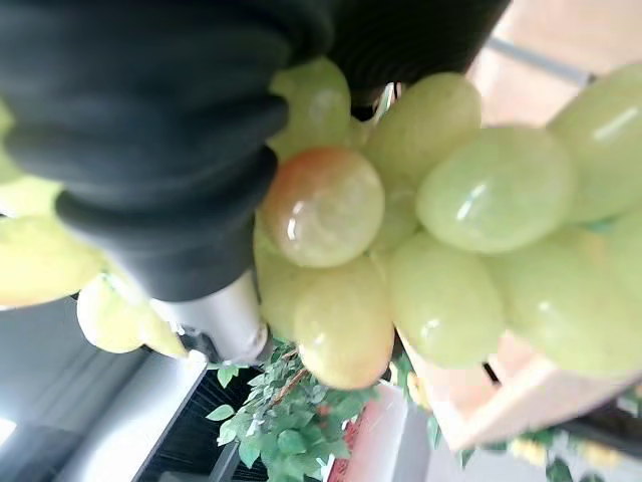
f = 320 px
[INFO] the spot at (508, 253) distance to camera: 3.0in
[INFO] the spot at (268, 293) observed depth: 3.6in
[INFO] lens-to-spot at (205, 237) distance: 2.2in
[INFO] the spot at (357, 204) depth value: 2.7in
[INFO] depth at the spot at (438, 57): 3.0in
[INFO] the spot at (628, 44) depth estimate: 6.4in
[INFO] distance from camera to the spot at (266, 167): 2.4in
